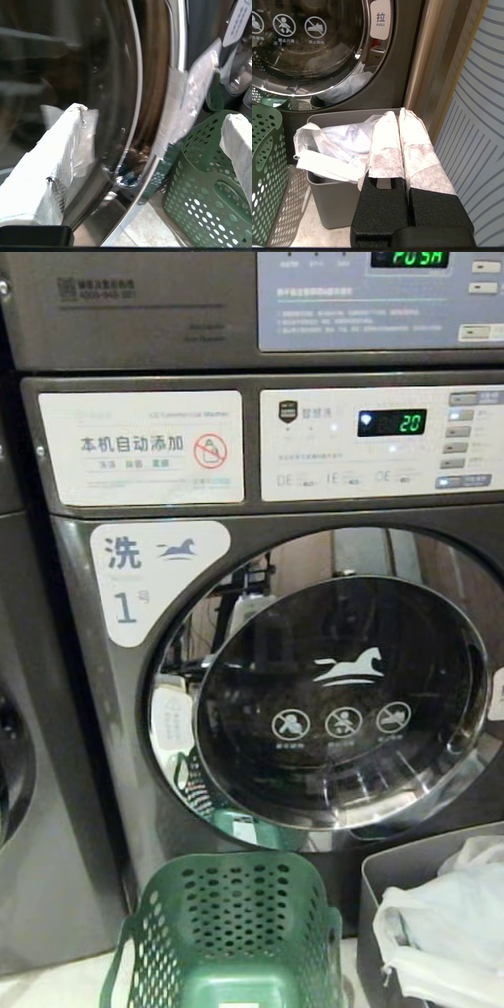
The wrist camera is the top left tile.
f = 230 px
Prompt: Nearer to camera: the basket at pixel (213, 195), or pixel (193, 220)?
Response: The basket at pixel (213, 195) is nearer the lens.

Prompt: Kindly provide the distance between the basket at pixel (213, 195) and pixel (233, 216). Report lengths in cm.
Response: ~4.9 cm

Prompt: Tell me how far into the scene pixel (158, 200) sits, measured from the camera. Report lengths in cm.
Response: It's roughly 60.6 cm from the lens.

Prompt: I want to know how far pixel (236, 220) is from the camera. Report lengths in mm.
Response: It's about 404 mm away.

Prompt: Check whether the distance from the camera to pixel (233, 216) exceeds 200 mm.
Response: yes

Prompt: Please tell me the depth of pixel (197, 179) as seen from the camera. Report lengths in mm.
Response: Pixel (197, 179) sits about 442 mm away.

